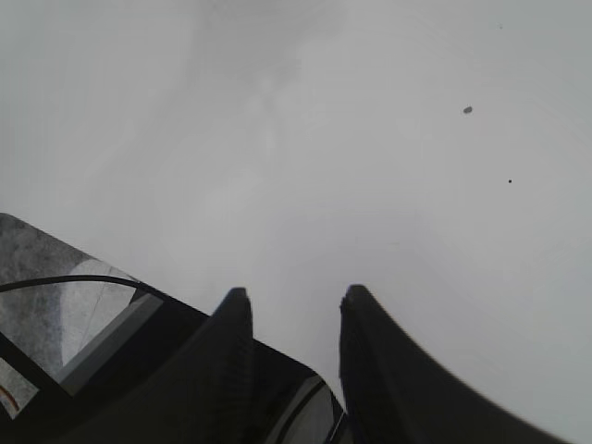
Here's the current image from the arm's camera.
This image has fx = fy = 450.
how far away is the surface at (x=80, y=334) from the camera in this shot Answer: About 1170 millimeters.
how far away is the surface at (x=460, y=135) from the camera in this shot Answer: About 357 millimeters.
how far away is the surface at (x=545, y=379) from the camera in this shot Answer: About 333 millimeters.
